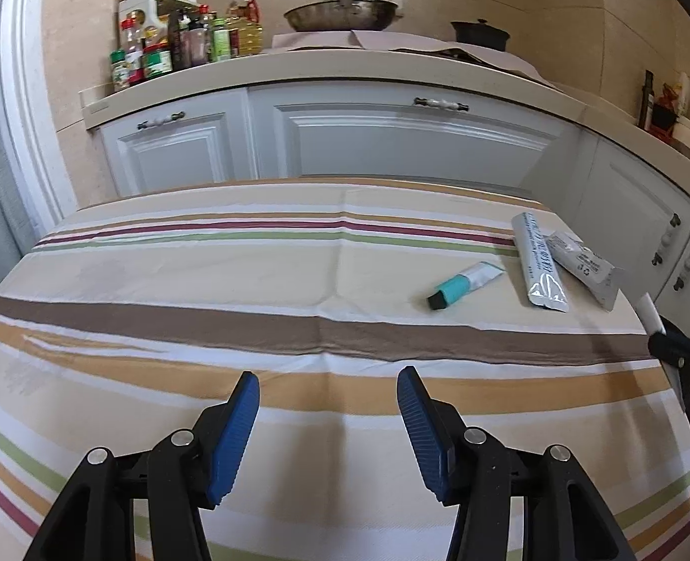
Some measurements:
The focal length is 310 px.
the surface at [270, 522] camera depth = 98 millimetres
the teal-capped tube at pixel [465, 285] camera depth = 201 millimetres
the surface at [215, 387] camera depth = 150 millimetres
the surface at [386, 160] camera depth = 642 millimetres
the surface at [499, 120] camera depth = 565 millimetres
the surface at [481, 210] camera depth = 326 millimetres
